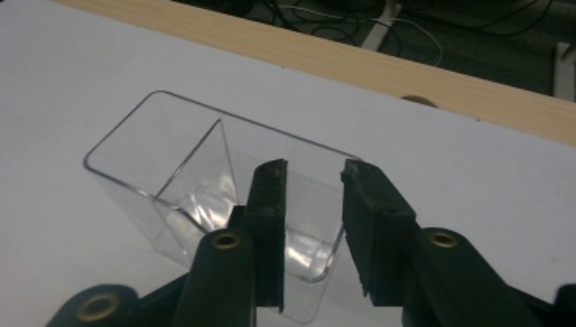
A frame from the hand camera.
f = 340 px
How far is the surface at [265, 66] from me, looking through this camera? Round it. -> around 15 in
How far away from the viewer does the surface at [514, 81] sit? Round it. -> around 52 in
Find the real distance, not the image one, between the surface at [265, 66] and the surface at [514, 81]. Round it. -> around 53 in
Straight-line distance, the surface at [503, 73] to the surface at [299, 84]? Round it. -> around 53 in
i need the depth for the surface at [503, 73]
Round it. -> around 53 in
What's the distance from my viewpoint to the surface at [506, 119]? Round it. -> around 14 in
